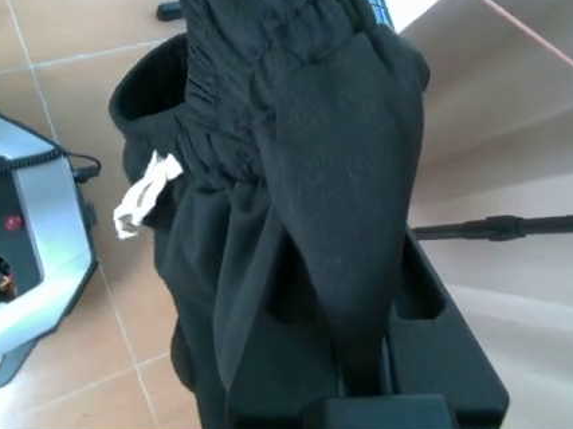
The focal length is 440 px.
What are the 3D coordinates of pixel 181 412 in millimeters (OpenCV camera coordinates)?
(-269, 509, 1132)

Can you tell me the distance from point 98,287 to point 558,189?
102.9 centimetres

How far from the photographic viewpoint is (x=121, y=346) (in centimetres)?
110.5

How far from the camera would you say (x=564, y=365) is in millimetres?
799

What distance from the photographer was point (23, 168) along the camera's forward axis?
0.859m

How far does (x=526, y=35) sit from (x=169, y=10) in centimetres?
90.8

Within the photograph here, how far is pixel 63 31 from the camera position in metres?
1.123

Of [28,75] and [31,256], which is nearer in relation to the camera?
[31,256]

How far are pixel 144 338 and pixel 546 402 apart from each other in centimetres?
94.0

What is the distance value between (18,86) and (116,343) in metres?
0.686

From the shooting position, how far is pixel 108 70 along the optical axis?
1.149 meters

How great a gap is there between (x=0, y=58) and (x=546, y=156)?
1.239 metres

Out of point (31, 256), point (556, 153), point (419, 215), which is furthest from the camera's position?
point (419, 215)

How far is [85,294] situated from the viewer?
1092 mm

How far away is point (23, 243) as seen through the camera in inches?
33.64

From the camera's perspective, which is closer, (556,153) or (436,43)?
(556,153)

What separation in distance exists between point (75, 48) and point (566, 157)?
115.2 centimetres

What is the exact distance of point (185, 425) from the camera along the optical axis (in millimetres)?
1143

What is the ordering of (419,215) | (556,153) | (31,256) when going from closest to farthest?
1. (556,153)
2. (31,256)
3. (419,215)

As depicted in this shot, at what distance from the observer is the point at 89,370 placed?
108.0cm

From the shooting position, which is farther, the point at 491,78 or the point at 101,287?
the point at 101,287

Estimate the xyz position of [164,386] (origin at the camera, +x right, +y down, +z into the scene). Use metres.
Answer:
(-0.311, 0.441, 1.126)

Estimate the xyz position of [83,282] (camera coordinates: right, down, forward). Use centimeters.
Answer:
(-40.6, 13.5, 88.5)
